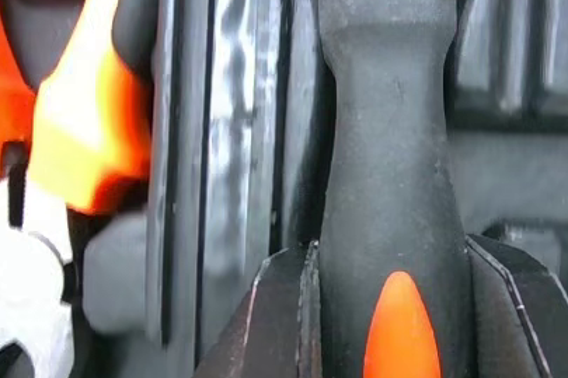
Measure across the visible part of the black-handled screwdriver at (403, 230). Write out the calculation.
Real size ≈ 2.1 cm
Edge pixels: (322, 232), (461, 230)
Size in the image = sqrt((461 - 322)^2 + (232 - 230)^2) = 139 px
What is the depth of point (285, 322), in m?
0.067
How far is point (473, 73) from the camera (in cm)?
9.5
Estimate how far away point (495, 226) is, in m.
0.106
